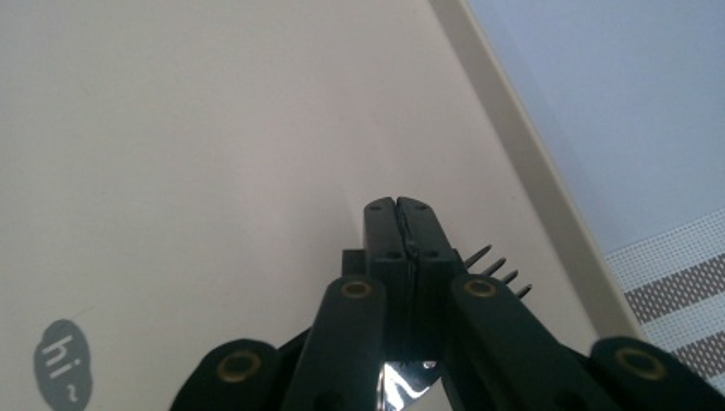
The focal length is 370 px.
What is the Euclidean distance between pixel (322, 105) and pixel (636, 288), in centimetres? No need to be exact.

It comes to 14 centimetres.

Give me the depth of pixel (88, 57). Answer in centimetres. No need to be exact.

The camera is 16 centimetres from pixel (88, 57).

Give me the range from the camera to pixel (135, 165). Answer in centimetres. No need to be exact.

Around 14 centimetres.

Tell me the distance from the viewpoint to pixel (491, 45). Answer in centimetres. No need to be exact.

Around 16 centimetres.

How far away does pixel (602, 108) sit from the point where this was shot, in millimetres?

Roughly 152 millimetres from the viewpoint.

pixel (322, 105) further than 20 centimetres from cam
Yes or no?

no

